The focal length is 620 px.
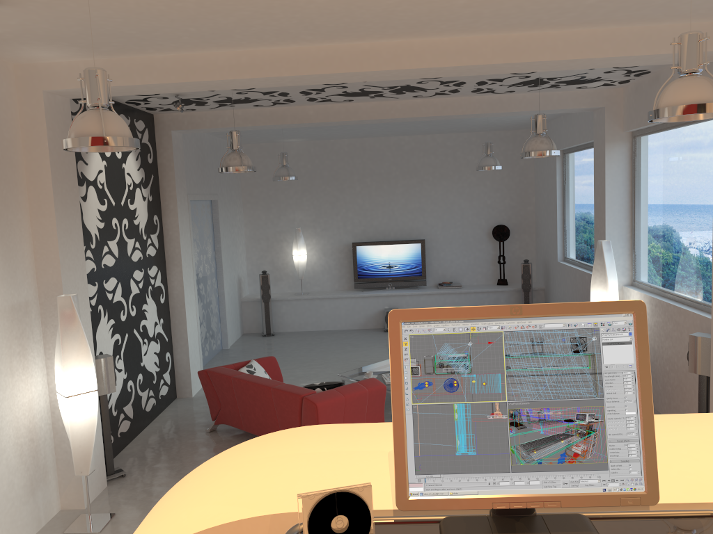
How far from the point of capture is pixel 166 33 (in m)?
3.98

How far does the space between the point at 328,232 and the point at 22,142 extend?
7371 mm

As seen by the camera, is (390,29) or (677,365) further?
(677,365)

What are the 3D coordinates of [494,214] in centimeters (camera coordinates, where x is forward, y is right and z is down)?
(1158, 259, -99)

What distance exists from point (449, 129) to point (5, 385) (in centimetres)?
827

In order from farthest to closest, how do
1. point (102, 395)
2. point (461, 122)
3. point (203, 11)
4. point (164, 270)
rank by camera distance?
point (461, 122) > point (164, 270) > point (102, 395) > point (203, 11)

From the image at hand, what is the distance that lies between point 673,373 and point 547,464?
581 cm

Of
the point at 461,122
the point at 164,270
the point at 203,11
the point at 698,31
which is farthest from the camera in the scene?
the point at 461,122

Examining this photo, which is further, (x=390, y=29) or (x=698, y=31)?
(x=390, y=29)

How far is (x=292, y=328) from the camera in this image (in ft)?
37.4

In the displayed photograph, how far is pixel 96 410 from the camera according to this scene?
4.62m

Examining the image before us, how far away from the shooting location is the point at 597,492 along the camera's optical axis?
108cm

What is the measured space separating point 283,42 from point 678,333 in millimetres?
4570

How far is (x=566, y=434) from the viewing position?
42.9 inches

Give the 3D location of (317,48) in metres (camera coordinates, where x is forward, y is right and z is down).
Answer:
(4.49, -0.29, -1.59)

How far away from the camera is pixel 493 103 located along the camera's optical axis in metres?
7.18

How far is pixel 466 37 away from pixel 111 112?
2553 mm

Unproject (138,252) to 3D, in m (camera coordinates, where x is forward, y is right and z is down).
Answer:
(6.77, -2.39, -0.16)

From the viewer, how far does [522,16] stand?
3979 mm

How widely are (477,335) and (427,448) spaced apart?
0.22 meters

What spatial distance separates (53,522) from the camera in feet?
15.7

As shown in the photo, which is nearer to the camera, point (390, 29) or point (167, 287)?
point (390, 29)

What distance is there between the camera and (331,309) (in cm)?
1131
